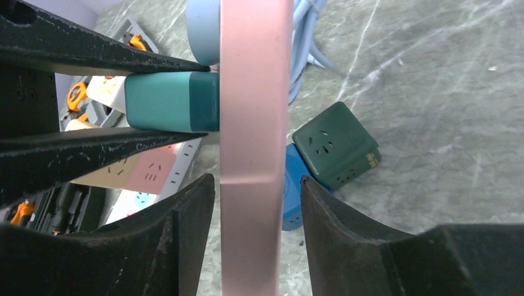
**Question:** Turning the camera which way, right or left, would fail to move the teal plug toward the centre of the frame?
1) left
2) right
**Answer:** 2) right

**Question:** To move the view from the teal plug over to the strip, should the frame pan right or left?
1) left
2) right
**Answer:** 2) right

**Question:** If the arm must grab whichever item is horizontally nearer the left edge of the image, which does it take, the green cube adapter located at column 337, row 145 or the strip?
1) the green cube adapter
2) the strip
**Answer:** 2) the strip

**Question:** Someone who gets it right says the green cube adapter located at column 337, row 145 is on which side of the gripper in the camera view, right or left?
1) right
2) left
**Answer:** 1) right

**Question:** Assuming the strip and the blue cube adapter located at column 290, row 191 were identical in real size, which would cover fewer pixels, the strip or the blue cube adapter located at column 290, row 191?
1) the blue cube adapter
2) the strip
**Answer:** 1) the blue cube adapter

